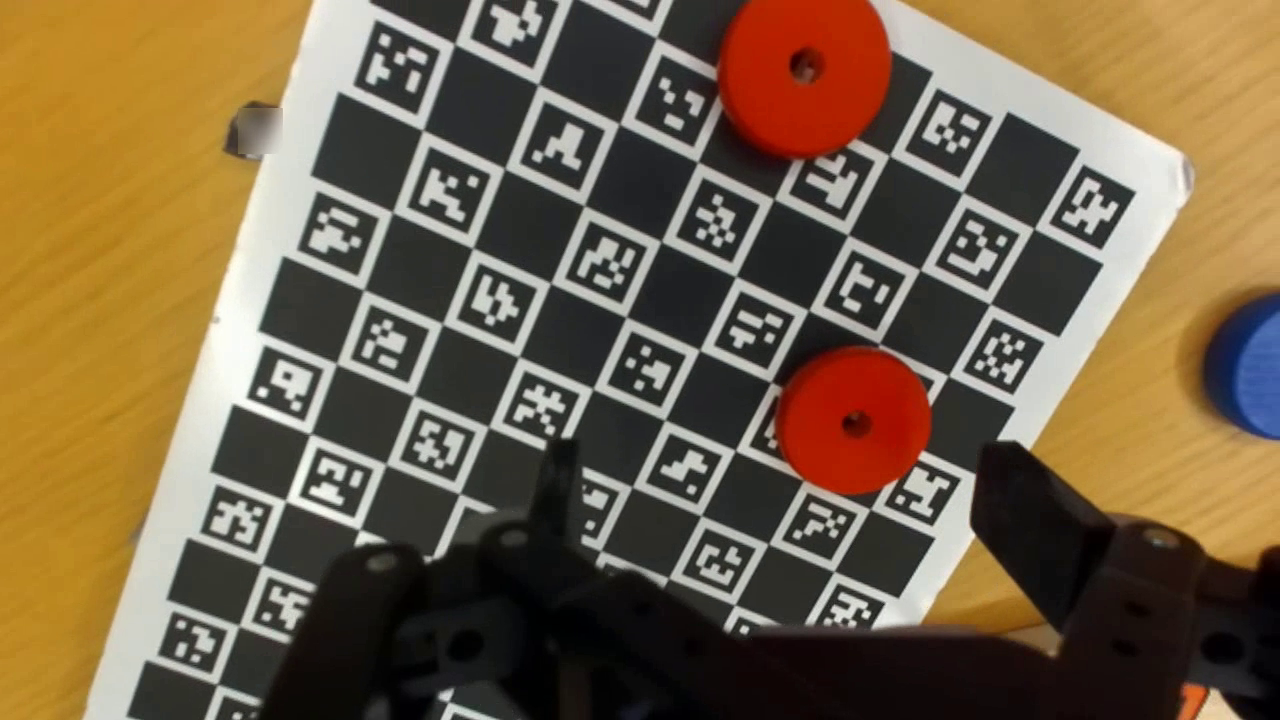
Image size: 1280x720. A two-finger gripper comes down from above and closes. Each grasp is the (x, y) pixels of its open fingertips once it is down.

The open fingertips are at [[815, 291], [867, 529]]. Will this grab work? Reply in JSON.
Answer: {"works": true}

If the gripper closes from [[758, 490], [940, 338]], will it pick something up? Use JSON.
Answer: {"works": true}

